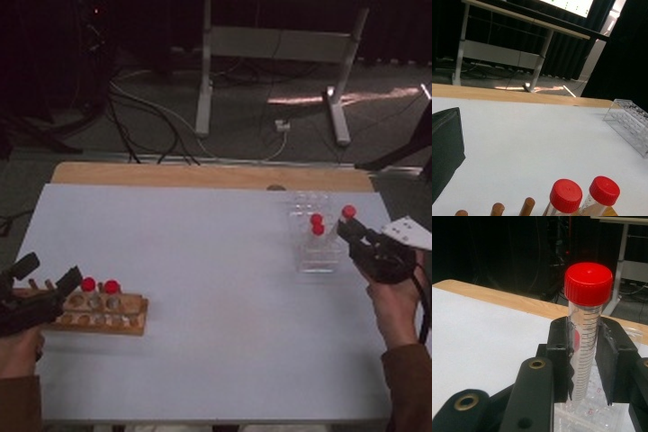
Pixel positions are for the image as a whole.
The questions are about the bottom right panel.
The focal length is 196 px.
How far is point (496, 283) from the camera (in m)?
1.664
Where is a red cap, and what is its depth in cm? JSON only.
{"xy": [588, 283], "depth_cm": 6.6}
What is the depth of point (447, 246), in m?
1.294
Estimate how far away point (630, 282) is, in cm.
208.4
